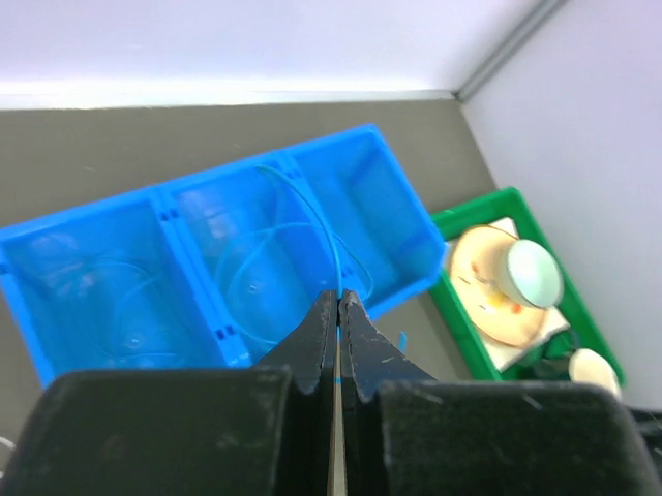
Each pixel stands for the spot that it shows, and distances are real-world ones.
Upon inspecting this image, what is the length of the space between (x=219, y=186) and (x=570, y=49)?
620 millimetres

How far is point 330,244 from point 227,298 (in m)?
0.157

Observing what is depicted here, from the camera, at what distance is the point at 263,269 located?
551 mm

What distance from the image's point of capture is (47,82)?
518 mm

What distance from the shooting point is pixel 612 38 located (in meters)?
0.613

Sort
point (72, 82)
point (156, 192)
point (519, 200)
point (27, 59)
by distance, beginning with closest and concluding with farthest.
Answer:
point (156, 192) < point (27, 59) < point (72, 82) < point (519, 200)

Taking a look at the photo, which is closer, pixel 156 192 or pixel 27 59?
pixel 156 192

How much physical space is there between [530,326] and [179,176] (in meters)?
0.589

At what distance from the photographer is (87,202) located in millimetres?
498

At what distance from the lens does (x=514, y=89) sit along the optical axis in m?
0.769

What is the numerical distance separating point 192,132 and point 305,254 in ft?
0.834

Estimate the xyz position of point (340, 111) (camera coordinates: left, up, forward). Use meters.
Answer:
(-0.008, 0.244, 0.713)

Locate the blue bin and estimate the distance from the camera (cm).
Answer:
(78, 217), 38.5 cm

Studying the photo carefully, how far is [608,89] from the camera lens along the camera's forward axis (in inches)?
24.83

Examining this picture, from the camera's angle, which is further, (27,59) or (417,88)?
(417,88)

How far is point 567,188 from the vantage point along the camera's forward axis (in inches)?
28.25

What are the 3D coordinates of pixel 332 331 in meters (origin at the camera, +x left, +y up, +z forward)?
(0.001, -0.021, 0.102)

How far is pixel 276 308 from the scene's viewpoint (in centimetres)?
53.8
